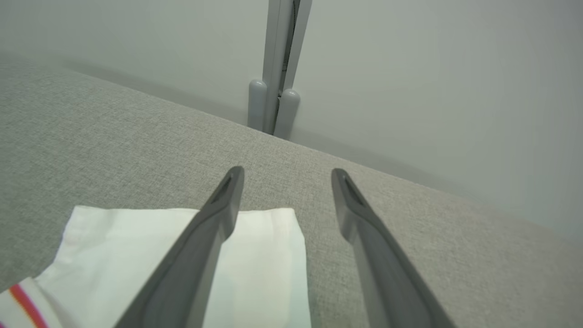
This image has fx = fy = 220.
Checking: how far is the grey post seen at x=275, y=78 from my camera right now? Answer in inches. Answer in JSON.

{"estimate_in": 16.7}

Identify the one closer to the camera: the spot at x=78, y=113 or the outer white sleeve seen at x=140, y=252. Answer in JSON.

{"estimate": "outer white sleeve seen at x=140, y=252"}

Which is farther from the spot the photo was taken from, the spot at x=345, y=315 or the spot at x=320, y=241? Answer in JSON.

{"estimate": "spot at x=320, y=241"}

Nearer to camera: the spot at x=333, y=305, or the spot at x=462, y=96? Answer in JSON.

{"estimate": "spot at x=333, y=305"}

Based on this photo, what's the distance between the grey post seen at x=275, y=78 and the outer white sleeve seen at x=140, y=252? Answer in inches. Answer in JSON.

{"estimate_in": 14.6}

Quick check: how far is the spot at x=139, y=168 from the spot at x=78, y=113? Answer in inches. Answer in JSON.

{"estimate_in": 3.5}

